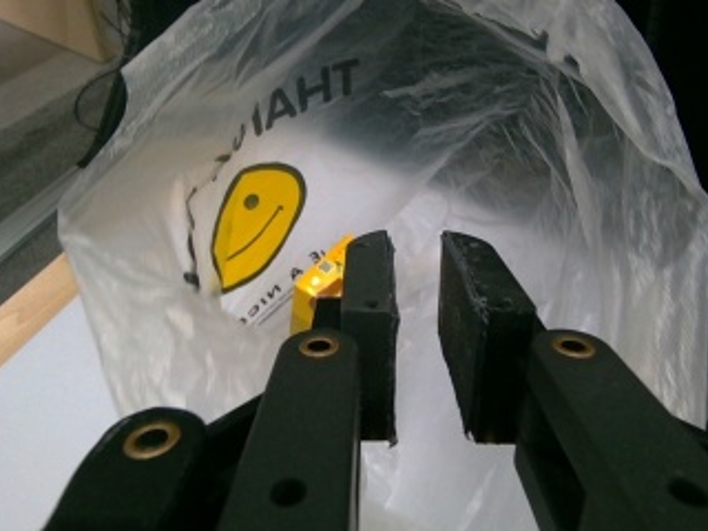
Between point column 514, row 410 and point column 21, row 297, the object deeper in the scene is point column 21, row 297.
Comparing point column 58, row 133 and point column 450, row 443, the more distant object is point column 58, row 133.
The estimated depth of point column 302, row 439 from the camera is 57 millimetres.
